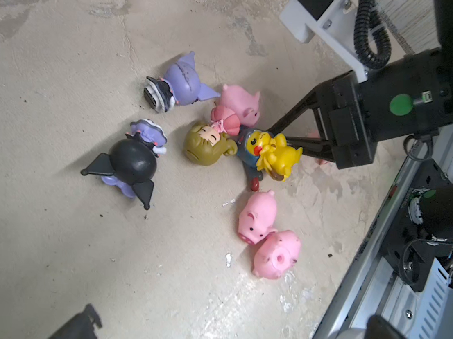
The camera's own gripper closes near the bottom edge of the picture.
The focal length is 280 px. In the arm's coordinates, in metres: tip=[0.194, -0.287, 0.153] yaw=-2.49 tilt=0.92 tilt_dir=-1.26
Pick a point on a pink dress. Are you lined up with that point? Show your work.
Pink dress: pixel (208, 141)
Where the gripper would land if lowered vertically: (154, 312)
Error right in the image ≈ 0.027 m
Error up in the image ≈ 0.126 m
Image right, in the arm's axes = (cos(yaw), sin(yaw)) = (cos(-2.49), sin(-2.49)) = (-0.795, -0.606)
Image up, in the arm's axes = (-sin(yaw), cos(yaw)) = (0.606, -0.795)
Move = error right × image right + error up × image up = 0.027 × (-0.795, -0.606) + 0.126 × (0.606, -0.795) = (0.055, -0.117) m
Target = tip + move = (0.194, -0.287) + (0.055, -0.117) = (0.249, -0.404) m
Distance to move = √(0.055² + (-0.117)²) = 0.129 m
Lined up (within 0.02 m)? 0.129 ≥ 0.02, so no
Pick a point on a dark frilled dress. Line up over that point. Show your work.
Dark frilled dress: pixel (182, 81)
Where the gripper would land if lowered vertically: (154, 312)
Error right in the image ≈ 0.002 m
Error up in the image ≈ 0.176 m
Image right, in the arm's axes = (cos(yaw), sin(yaw)) = (cos(-2.49), sin(-2.49)) = (-0.795, -0.606)
Image up, in the arm's axes = (-sin(yaw), cos(yaw)) = (0.606, -0.795)
Move = error right × image right + error up × image up = 0.002 × (-0.795, -0.606) + 0.176 × (0.606, -0.795) = (0.105, -0.141) m
Target = tip + move = (0.194, -0.287) + (0.105, -0.141) = (0.299, -0.428) m
Distance to move = √(0.105² + (-0.141)²) = 0.176 m
Lined up before the move (within 0.02 m)? 0.176 ≥ 0.02, so no
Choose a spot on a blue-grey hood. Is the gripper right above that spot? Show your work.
Blue-grey hood: pixel (246, 156)
Where the gripper would land if lowered vertically: (154, 312)
Error right in the image ≈ 0.072 m
Error up in the image ≈ 0.127 m
Image right, in the arm's axes = (cos(yaw), sin(yaw)) = (cos(-2.49), sin(-2.49)) = (-0.795, -0.606)
Image up, in the arm's axes = (-sin(yaw), cos(yaw)) = (0.606, -0.795)
Move = error right × image right + error up × image up = 0.072 × (-0.795, -0.606) + 0.127 × (0.606, -0.795) = (0.020, -0.145) m
Target = tip + move = (0.194, -0.287) + (0.020, -0.145) = (0.214, -0.432) m
Distance to move = √(0.020² + (-0.145)²) = 0.146 m
Lined up (within 0.02 m)? 0.146 ≥ 0.02, so no
